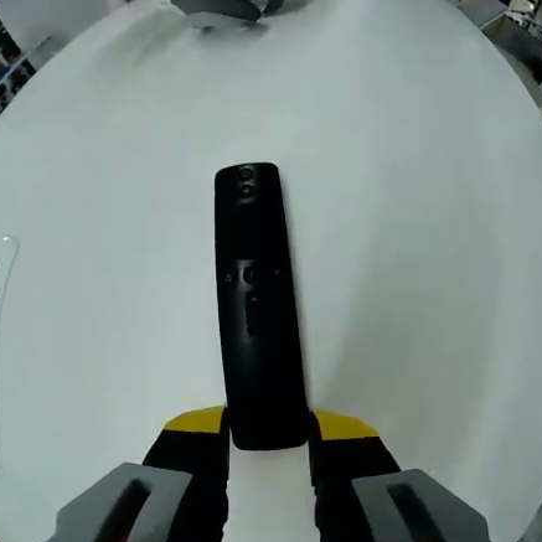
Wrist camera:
Q1. Quick check: how far is the remote control @ (x=258, y=303) from the white worktop @ (x=447, y=208) in millimetres? No need to be exact.
A1. Roughly 145 mm in a straight line.

Q2. Would a 20 mm slot accommodate the remote control widthwise?
A2. No.

Q3. Need to know the nearer one: the remote control or the white worktop.
A3. That would be the remote control.

